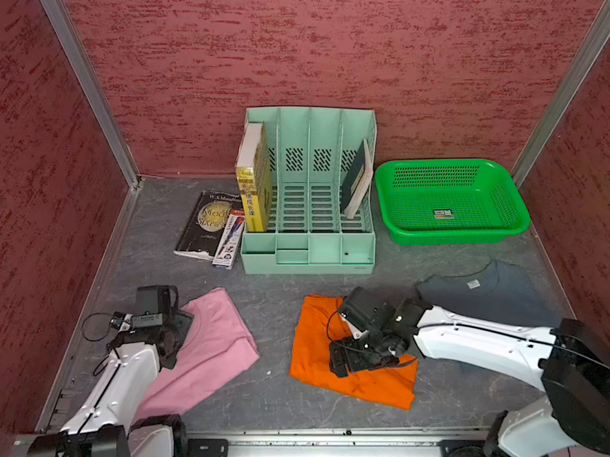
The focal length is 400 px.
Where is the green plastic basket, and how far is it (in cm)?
(422, 202), 117.1 cm
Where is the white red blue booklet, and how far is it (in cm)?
(230, 237), 104.7 cm
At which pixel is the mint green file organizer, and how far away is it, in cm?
(322, 179), 117.2 cm
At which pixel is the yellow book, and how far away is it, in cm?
(255, 179), 89.7 cm
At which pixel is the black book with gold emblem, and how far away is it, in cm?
(200, 235), 106.8 cm
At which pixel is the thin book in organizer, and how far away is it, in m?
(357, 183), 1.032 m
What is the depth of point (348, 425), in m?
0.800
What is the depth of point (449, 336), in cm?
55.2
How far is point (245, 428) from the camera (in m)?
0.795
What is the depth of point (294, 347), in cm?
87.1
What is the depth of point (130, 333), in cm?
64.0
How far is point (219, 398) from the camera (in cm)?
83.2
